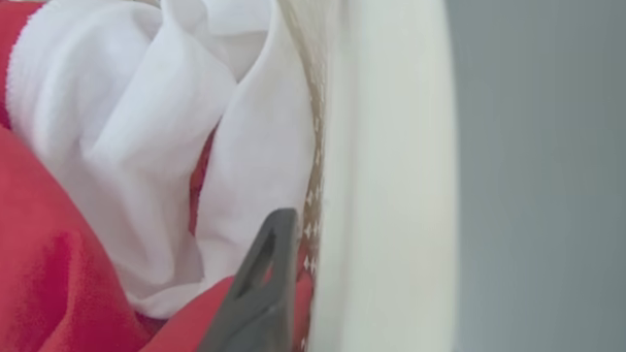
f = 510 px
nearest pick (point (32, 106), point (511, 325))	Point (32, 106)
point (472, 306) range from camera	0.257 m
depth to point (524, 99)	0.267 m
